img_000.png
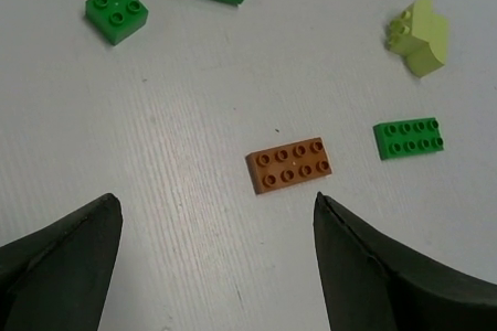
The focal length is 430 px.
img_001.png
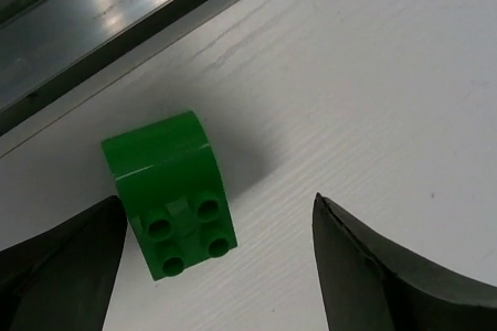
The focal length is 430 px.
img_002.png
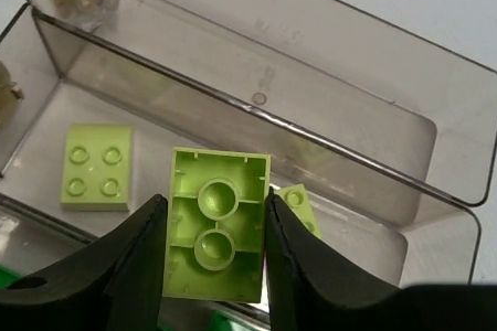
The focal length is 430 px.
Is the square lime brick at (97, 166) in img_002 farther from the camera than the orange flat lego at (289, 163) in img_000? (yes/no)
No.
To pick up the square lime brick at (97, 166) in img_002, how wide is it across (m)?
0.033 m.
